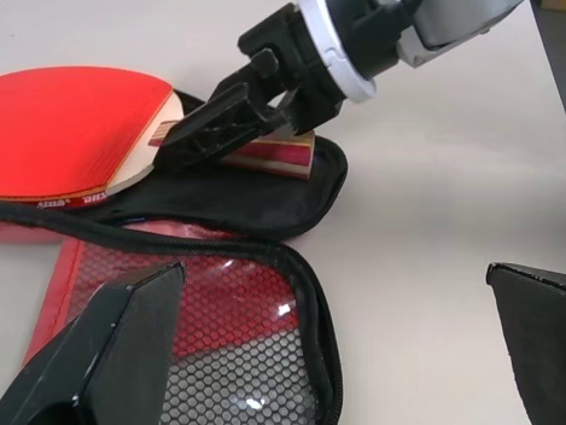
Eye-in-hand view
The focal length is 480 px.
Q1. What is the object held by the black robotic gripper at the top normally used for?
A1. Playing table tennis.

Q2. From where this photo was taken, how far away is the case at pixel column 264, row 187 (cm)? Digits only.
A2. 27.4

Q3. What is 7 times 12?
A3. 84

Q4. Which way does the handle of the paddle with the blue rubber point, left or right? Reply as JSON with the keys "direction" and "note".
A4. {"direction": "right", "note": "The paddle's rubber is red, not blue."}

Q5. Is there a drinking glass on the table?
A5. No, there isn't.

